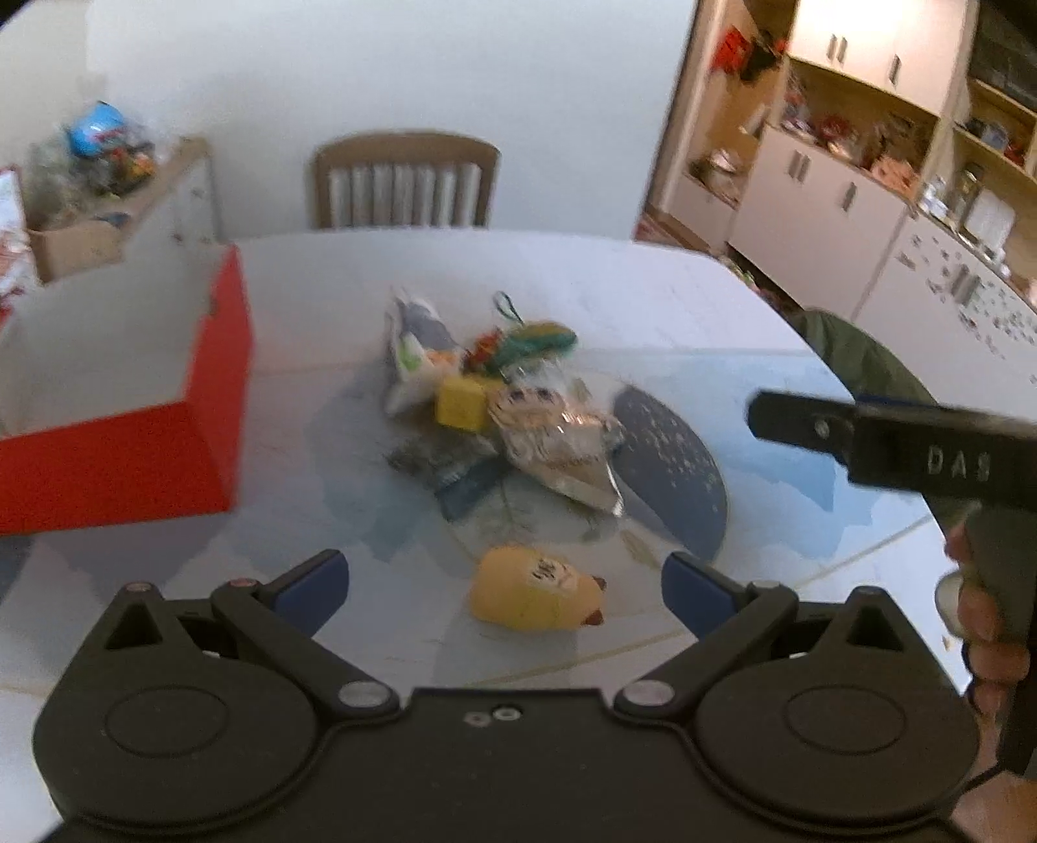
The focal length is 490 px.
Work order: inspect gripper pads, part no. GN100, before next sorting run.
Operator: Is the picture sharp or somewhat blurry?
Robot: Somewhat blurry
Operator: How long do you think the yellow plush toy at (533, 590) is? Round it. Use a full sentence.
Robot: The overall length of the yellow plush toy at (533, 590) works out to 8 centimetres.
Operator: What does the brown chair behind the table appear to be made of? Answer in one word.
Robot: Wood
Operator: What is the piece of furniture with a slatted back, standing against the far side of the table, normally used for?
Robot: Sitting on
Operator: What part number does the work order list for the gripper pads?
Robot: GN100
